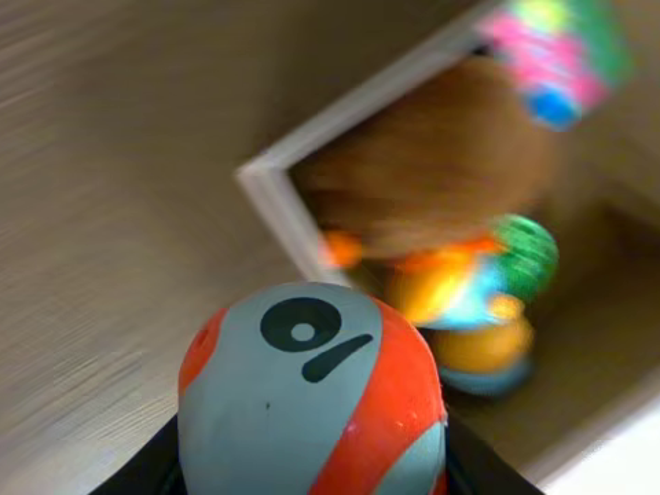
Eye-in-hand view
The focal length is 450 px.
<question>In this image, which is closer: pixel [637, 448] or pixel [655, 44]?</question>
<answer>Pixel [655, 44].</answer>
<question>How far back from the lens is pixel [242, 77]? Roughly is fine.</question>
<answer>246 mm.</answer>
<question>Check: pixel [472, 340] nearer than 100 mm to camera? Write 1 for yes and 0 for no.</question>
<answer>0</answer>
<question>What's the range from the camera to pixel [2, 85]? Roughly is fine.</question>
<answer>223 mm.</answer>
